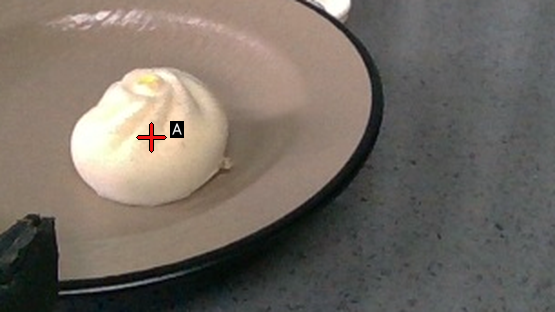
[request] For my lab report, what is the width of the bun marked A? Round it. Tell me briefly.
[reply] To grasp the bun marked A, the gripper must open about 0.05 meters.
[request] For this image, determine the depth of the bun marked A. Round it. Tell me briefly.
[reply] The distance between the lens and the bun marked A is 0.25 meters.
